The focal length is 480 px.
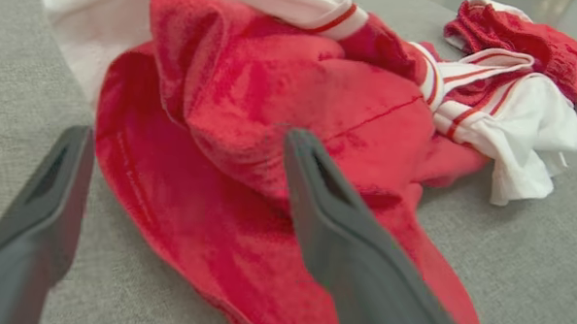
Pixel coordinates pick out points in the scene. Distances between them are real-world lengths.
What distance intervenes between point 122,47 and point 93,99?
25 mm

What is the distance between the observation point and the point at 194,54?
142mm

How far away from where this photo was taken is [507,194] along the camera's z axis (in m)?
0.284

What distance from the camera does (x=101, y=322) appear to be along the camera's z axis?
161 millimetres

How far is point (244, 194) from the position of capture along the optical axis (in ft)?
0.633

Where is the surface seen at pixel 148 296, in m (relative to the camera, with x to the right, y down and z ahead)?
(-0.052, 0.050, 0.174)

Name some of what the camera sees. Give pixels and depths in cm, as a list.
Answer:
- garment (252, 113): 16.4 cm

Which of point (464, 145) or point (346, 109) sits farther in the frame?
point (464, 145)

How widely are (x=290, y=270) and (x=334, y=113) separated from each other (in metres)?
0.062

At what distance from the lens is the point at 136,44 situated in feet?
0.556

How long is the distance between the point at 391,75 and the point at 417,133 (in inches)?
1.12

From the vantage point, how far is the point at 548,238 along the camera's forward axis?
0.309m

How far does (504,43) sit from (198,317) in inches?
15.81

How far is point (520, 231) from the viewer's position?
0.302 m

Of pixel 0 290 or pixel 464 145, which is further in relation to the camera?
pixel 464 145

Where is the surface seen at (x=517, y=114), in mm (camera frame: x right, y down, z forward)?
(133, -30, 318)

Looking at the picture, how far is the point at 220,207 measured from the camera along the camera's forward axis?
0.616 feet

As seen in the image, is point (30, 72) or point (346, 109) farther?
point (30, 72)
